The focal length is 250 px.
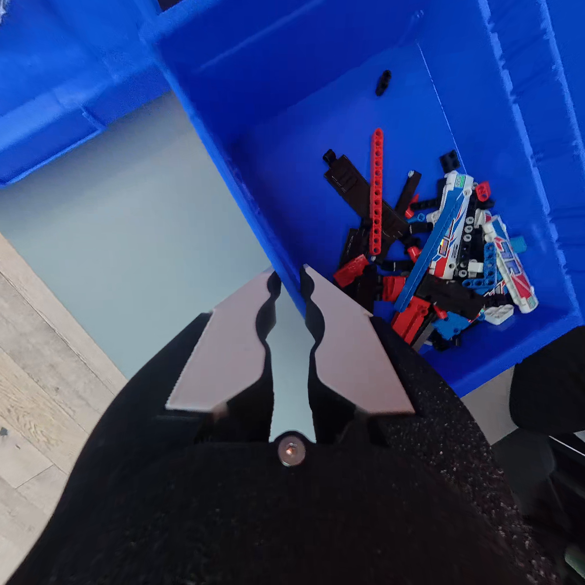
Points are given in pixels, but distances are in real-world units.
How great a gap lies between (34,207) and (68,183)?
0.104 feet

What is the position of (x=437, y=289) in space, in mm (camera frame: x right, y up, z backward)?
(125, 2, -211)

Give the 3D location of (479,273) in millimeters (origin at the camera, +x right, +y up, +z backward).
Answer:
(166, 17, -218)

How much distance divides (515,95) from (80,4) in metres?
0.303

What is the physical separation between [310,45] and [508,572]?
22.3cm

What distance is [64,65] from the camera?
6.93 inches

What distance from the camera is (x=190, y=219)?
8.10 inches

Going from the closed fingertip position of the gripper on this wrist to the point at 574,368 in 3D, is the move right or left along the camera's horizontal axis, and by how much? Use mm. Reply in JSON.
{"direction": "right", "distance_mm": 306}

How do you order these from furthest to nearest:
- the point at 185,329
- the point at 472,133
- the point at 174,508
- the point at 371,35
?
the point at 472,133 → the point at 371,35 → the point at 185,329 → the point at 174,508

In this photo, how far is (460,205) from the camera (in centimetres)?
20.3

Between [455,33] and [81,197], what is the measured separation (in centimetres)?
29.8

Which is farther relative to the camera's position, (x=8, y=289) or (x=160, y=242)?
(x=8, y=289)

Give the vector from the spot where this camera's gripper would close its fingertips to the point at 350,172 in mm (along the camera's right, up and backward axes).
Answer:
(48, 83, -48)

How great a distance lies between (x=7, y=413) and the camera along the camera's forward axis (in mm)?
865

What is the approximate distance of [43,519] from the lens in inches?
38.06

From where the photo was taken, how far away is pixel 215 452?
5.1 centimetres

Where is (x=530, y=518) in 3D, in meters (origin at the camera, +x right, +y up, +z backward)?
(0.729, -0.694, -0.752)

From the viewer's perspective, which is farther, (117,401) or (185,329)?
(185,329)

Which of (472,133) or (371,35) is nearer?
(371,35)

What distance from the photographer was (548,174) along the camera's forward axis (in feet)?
0.562

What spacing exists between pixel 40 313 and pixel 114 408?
110.3 centimetres

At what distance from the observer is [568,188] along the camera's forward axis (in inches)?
6.54

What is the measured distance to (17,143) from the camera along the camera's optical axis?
14.0 centimetres

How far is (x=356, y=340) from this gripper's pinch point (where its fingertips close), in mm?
78

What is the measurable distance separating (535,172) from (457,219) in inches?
2.09

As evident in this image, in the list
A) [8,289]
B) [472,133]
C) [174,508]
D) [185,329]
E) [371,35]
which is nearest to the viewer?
[174,508]

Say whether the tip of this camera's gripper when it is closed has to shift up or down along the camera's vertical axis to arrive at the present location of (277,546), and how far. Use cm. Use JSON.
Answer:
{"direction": "down", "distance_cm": 5.6}
